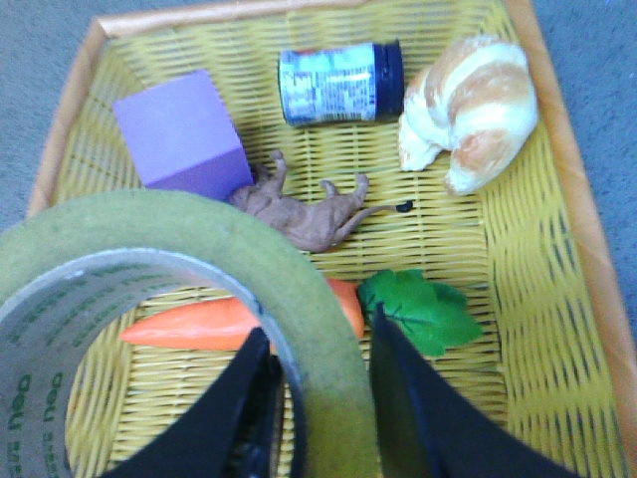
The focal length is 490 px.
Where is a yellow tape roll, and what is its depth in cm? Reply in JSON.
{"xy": [98, 253], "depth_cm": 10.7}
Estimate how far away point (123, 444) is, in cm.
27.4
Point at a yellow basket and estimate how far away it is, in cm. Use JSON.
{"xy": [521, 244], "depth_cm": 26.5}
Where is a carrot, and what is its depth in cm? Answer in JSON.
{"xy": [220, 324], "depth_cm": 27.2}
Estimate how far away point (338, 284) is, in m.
0.262
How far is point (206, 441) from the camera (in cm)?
7.1
